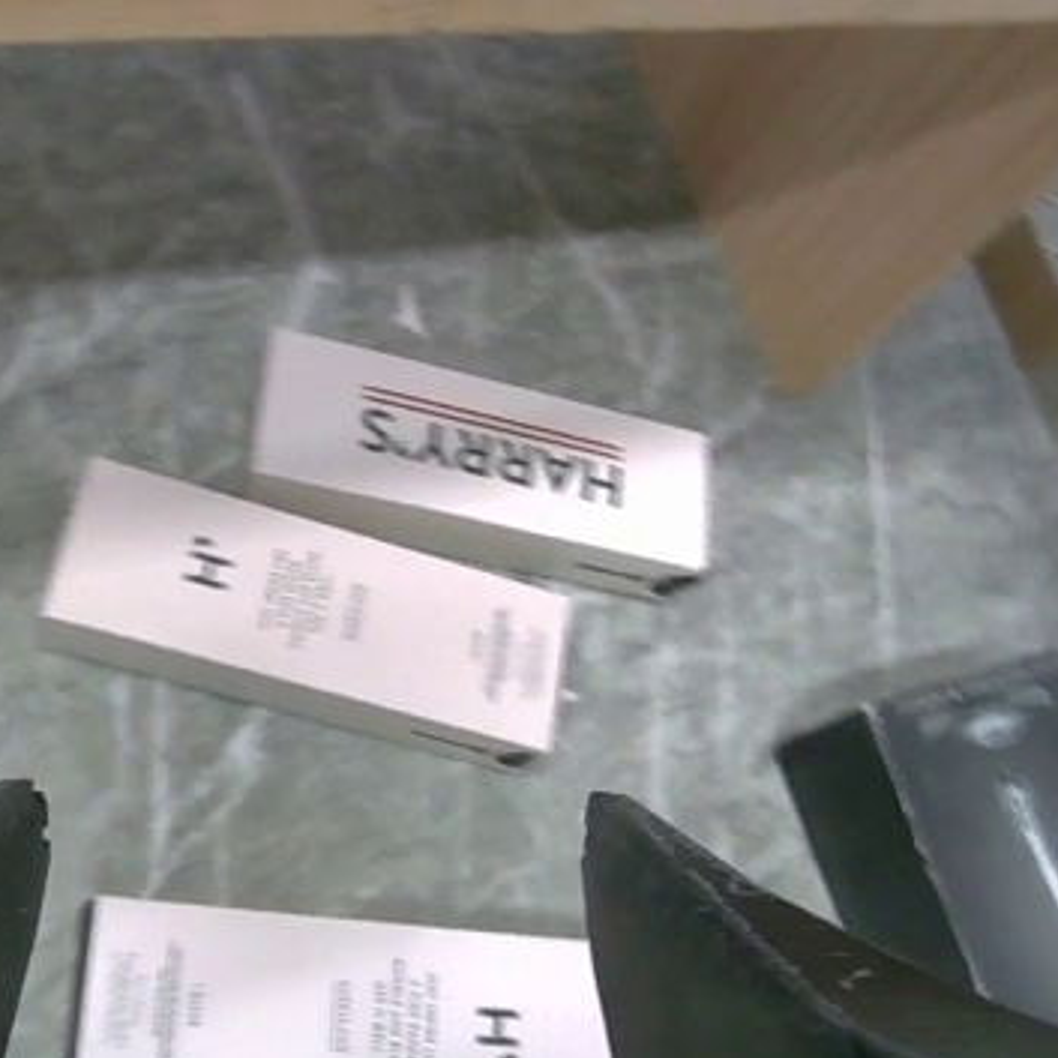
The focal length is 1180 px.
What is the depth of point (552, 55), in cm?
52.4
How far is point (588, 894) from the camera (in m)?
0.146
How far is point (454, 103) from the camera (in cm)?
49.9
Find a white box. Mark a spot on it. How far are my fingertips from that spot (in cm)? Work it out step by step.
Where the fingertips would meet: at (312, 815), depth ≈ 14.9 cm
White box: at (205, 591), depth ≈ 36.4 cm
Ahead = object depth − fingertip depth = 36.4 − 14.9 = 21.5 cm
Right of the fingertips ≈ -4.2 cm
Down from the fingertips ≈ -4.4 cm
Total distance = √(ahead² + right² + down²) = √(21.5² + (-4.2)² + (-4.4)²) = 22.3 cm
